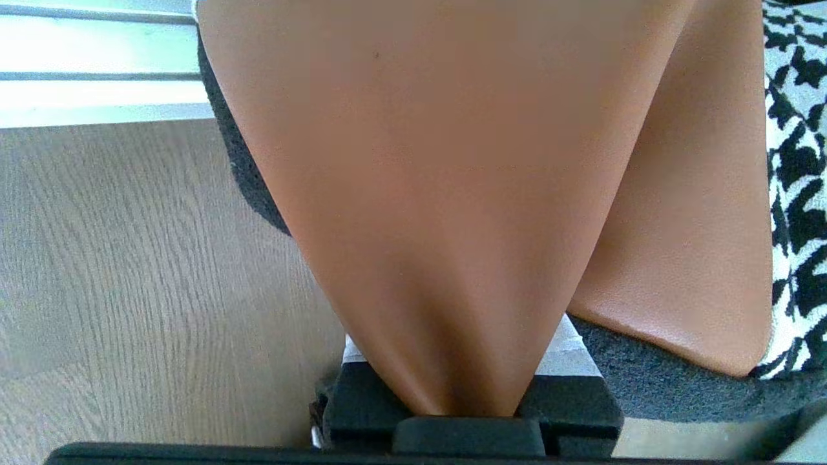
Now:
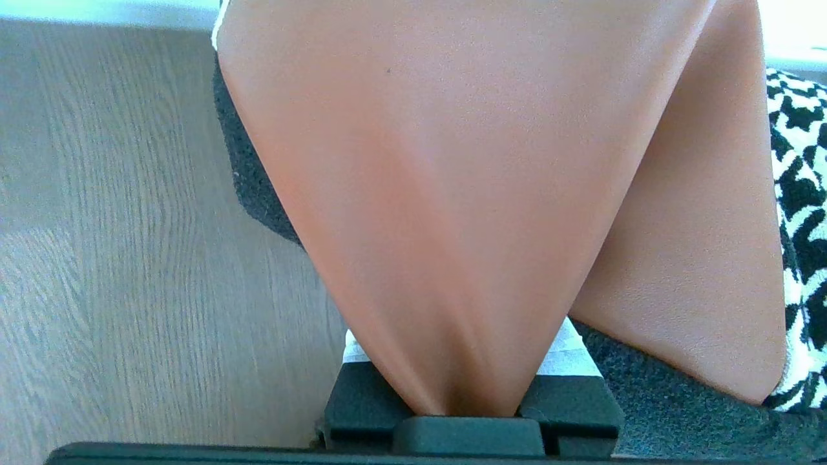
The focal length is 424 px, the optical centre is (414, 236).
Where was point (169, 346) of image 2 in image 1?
[153, 295]
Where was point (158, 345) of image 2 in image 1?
[140, 294]
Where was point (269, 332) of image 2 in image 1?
[273, 278]
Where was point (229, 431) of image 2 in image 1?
[228, 384]
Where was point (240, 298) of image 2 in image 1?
[238, 239]
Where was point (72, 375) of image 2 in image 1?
[31, 331]
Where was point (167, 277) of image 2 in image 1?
[146, 212]
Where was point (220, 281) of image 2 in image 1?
[214, 219]
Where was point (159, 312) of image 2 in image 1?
[139, 255]
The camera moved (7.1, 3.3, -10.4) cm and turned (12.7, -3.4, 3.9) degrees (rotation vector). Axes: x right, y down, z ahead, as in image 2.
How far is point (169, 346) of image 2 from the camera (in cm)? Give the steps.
Same point in image 1: (153, 295)
Lens distortion: small
With the camera's turn undone = (153, 295) rotated by (-12.7, 3.4, -3.9) degrees = (180, 409)
Disparity in y = 409 − 346 = 63 px
Pixels from centre = 409 − 236 = 173 px
Depth = (focal length × move down − pixels from centre × move ahead) / disparity = (424 × 3.3 − 173 × (-10.4)) / 63 = (1399.2 − (-1799.2)) / 63 = 3198.4 / 63 = 50.8 cm
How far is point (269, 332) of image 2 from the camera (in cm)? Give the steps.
Same point in image 1: (273, 278)
Lens distortion: small
With the camera's turn undone = (273, 278) rotated by (-12.7, 3.4, -3.9) degrees = (301, 384)
Disparity in y = 384 − 332 = 52 px
Pixels from centre = 384 − 236 = 148 px
Depth = (focal length × move down − pixels from centre × move ahead) / disparity = (424 × 3.3 − 148 × (-10.4)) / 52 = (1399.2 − (-1539.2)) / 52 = 2938.4 / 52 = 56.5 cm
